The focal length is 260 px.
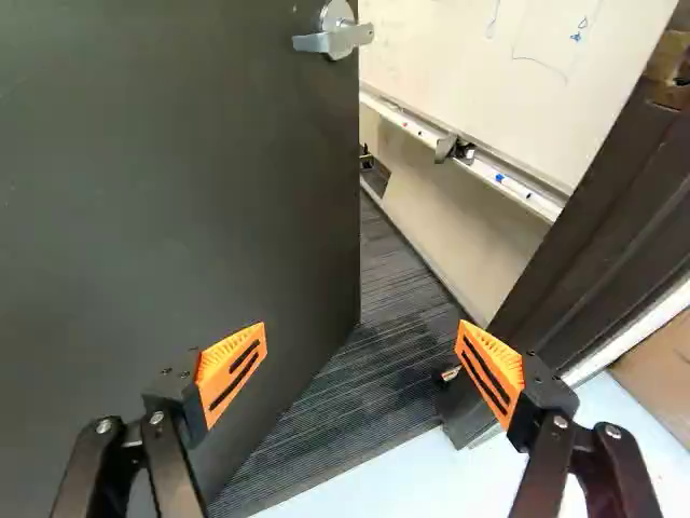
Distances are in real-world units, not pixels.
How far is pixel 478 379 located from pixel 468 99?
2.985 ft

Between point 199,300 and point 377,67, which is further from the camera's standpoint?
point 377,67

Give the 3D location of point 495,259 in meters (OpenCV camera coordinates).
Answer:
(0.547, -0.041, 1.007)

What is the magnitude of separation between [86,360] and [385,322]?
3.273 feet

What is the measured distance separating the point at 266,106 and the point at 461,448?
1031mm

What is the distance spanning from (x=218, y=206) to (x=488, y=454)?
1039 mm

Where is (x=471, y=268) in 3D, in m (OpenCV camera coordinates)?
(0.513, -0.008, 1.137)

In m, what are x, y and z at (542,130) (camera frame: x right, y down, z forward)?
(0.454, -0.339, 0.618)

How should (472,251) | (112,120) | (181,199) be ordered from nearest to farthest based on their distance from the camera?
(112,120) < (181,199) < (472,251)

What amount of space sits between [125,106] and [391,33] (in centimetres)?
116.0

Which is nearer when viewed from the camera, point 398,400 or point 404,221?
point 398,400

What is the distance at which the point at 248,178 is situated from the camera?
0.410 m

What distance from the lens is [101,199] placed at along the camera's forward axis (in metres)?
0.272

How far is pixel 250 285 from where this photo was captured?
0.513 meters

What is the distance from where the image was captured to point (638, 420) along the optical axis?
86.9cm

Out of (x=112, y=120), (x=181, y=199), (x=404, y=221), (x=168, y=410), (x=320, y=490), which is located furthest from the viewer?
(x=404, y=221)

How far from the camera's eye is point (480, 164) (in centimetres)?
79.6

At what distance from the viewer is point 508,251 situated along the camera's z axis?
0.942 meters

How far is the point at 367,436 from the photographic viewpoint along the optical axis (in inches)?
34.36

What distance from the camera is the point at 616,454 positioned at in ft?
0.295

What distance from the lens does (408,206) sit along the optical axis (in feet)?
4.923

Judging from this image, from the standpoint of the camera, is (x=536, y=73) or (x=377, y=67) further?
(x=377, y=67)

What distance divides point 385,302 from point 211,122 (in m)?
1.050
